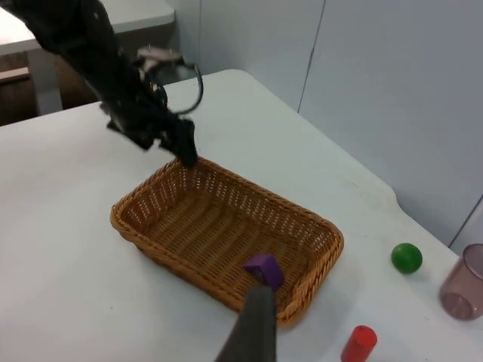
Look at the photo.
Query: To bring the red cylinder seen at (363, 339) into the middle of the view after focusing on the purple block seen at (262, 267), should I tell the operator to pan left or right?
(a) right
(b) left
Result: (a) right
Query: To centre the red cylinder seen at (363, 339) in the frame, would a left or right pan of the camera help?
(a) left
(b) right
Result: (b) right
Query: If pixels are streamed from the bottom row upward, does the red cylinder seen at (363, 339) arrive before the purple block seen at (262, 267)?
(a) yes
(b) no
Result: (a) yes
